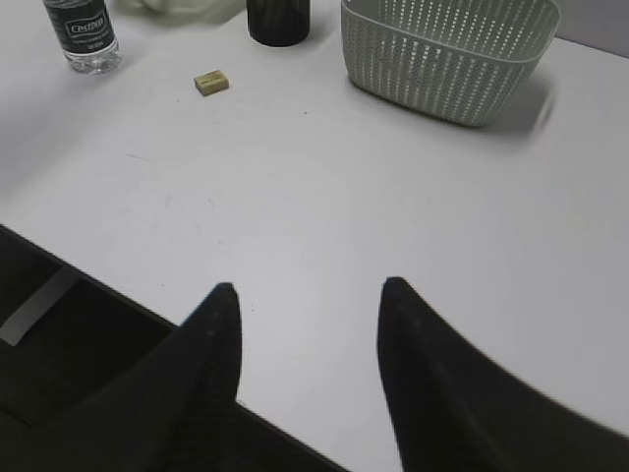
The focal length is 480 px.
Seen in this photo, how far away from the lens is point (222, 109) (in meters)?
0.523

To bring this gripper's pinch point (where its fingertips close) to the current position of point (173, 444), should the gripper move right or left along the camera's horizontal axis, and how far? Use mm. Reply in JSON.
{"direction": "left", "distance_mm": 17}

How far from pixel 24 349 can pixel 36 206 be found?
0.832 meters

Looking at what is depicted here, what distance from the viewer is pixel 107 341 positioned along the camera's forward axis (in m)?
1.106

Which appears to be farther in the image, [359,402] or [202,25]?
[202,25]

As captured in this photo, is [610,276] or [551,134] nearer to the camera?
[610,276]

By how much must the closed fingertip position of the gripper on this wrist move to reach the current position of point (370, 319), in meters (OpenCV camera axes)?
(0.042, 0.052, 0.251)

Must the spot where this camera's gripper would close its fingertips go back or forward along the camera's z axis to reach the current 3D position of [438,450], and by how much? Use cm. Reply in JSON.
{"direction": "back", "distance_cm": 4.3}

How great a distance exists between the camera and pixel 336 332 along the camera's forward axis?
36.4 cm

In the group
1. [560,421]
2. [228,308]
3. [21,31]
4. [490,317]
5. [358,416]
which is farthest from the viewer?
[21,31]

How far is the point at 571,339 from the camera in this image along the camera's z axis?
36.5 cm

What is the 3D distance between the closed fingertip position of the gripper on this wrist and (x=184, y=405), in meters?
0.054

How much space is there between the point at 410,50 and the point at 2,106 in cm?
43.0

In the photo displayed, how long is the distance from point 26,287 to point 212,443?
1.284 metres

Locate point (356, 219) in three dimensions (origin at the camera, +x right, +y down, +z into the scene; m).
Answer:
(0.035, 0.001, 0.432)

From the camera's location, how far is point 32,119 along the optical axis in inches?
19.87

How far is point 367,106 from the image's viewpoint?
1.744 feet

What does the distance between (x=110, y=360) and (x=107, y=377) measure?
0.123 feet

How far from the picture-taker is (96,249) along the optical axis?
0.407 metres

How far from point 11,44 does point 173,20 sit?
194 mm

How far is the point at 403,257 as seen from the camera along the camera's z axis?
1.339 ft

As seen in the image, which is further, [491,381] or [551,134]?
[551,134]

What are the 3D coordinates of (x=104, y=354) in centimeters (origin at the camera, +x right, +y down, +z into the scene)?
(-47.6, 30.4, 108.8)

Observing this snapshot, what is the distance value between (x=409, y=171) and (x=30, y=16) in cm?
53.0

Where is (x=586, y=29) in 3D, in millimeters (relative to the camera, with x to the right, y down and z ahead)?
(340, -238, 614)

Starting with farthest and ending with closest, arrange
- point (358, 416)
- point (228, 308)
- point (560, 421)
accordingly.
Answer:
point (358, 416) → point (228, 308) → point (560, 421)

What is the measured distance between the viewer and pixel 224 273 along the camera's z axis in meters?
0.394
